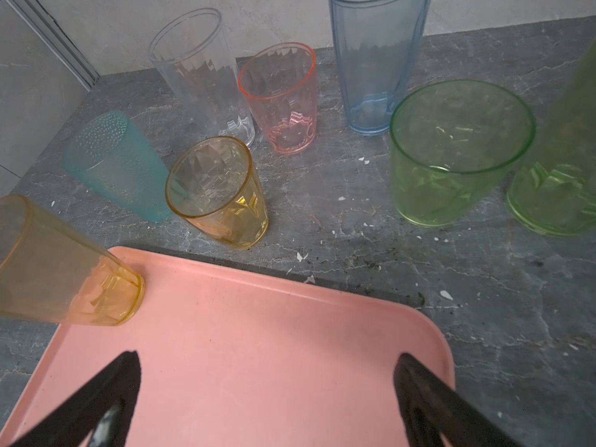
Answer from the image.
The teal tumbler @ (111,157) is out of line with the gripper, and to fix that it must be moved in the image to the right.
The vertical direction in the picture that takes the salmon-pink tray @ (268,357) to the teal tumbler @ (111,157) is up.
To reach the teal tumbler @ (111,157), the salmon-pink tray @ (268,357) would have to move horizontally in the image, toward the left.
